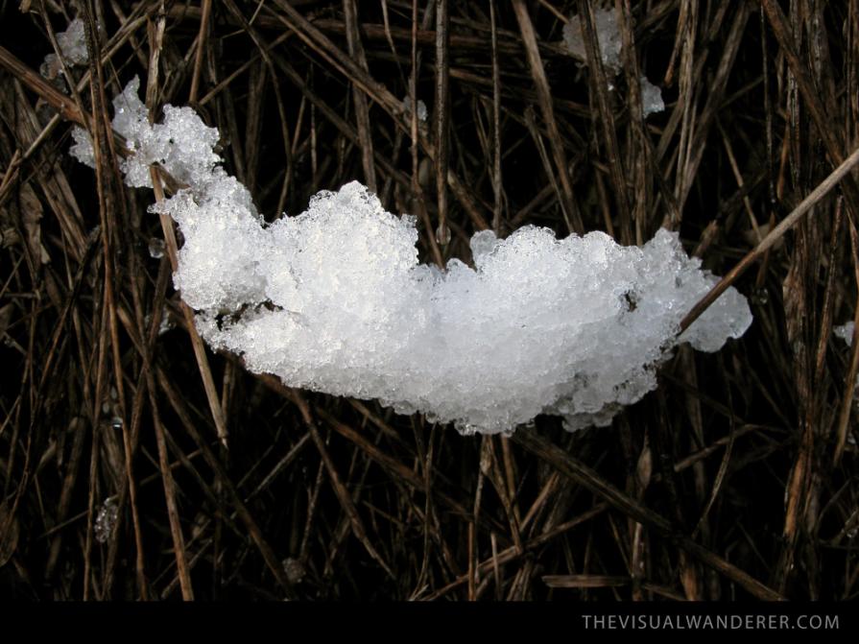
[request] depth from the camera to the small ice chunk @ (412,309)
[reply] About 17.5 centimeters from the camera.
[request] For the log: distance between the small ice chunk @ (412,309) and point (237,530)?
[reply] roughly 6.3 centimeters
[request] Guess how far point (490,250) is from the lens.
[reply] Close to 18.4 centimeters.
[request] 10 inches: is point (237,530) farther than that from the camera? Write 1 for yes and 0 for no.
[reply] 0
